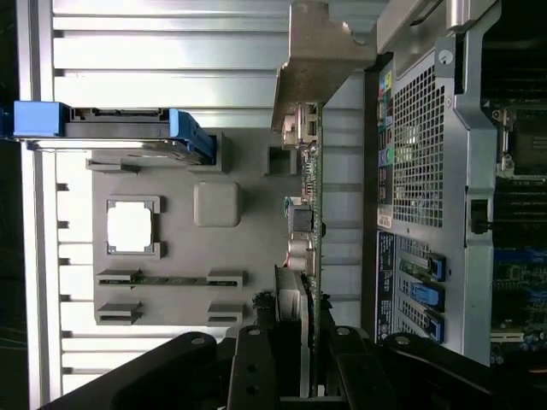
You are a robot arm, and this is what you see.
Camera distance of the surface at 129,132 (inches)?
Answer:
7.9 inches
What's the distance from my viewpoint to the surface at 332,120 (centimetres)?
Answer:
35.4 centimetres
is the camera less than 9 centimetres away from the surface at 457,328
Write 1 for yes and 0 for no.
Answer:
0
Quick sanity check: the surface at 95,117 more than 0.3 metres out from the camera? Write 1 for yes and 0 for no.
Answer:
0
